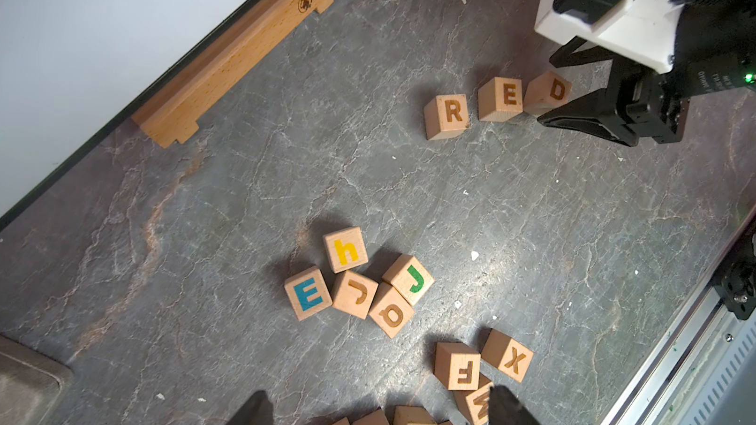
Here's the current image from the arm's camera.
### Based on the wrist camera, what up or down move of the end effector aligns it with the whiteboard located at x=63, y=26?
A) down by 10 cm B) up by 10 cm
B

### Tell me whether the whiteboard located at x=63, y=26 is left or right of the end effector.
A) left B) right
A

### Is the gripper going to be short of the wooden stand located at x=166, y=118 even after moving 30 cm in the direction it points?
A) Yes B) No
B

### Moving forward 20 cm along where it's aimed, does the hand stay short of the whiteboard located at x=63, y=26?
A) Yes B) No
B

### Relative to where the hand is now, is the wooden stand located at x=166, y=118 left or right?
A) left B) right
A

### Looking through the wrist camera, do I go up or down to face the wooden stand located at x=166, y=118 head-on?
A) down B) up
B

